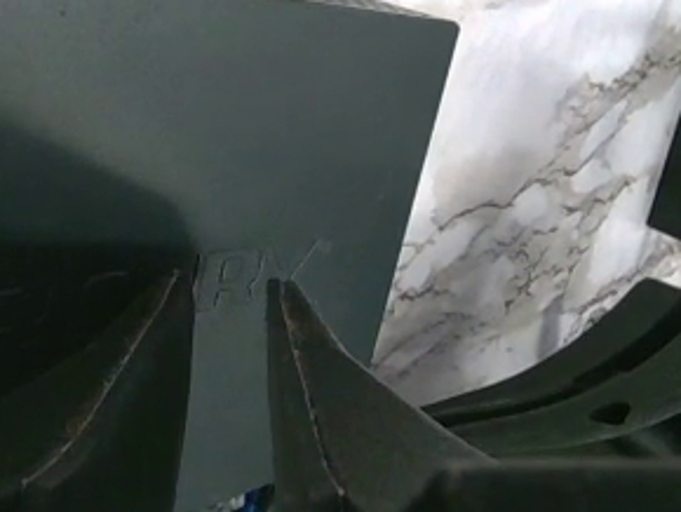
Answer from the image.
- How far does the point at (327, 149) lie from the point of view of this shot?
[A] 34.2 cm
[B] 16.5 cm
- [B]
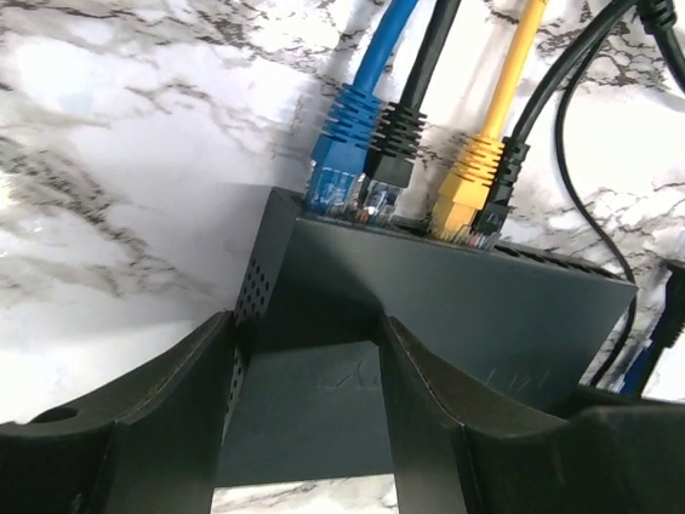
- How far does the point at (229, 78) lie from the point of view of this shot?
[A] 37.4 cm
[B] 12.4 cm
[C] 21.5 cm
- [B]
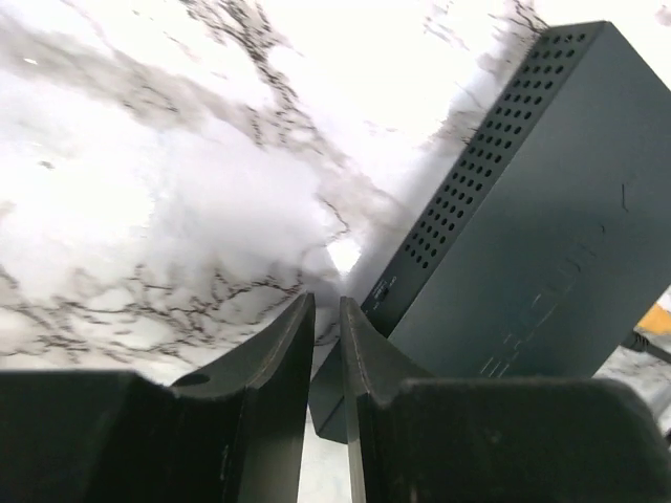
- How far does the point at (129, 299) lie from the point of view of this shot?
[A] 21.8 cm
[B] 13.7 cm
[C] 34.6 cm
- [B]
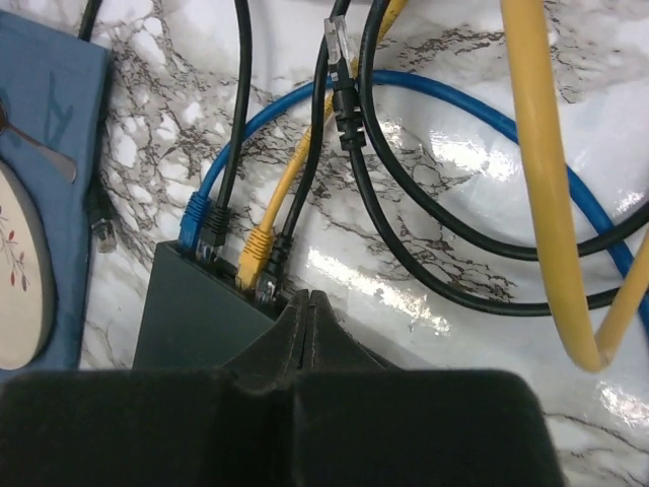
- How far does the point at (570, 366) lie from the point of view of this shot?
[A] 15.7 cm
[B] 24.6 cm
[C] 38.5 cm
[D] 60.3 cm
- [A]
